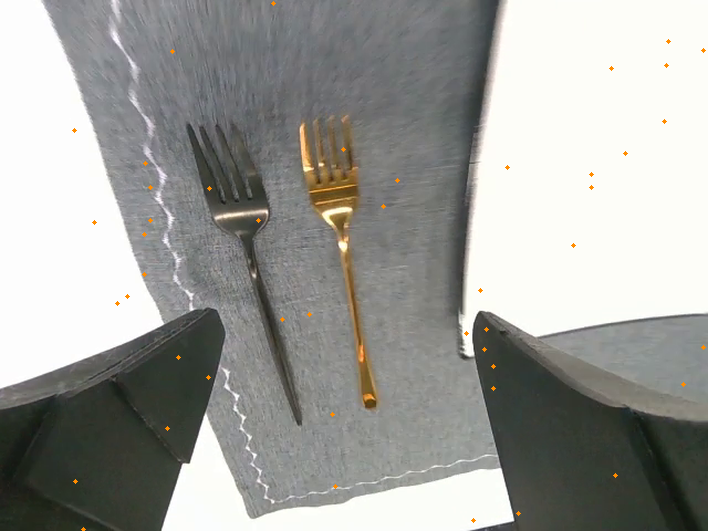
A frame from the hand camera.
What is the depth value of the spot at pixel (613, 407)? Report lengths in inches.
2.7
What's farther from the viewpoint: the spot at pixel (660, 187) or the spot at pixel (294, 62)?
spot at pixel (660, 187)
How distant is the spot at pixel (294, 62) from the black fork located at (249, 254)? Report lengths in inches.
3.6
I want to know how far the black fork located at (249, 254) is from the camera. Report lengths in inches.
8.5
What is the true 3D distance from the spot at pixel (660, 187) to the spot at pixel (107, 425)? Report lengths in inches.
10.3
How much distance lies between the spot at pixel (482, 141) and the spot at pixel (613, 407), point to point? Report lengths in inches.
5.8
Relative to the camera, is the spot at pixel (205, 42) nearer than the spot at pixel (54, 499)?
No
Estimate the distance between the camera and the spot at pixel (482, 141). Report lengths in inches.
7.6
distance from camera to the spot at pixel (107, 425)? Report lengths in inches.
3.4
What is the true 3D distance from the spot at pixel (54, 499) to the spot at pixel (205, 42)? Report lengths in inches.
6.0
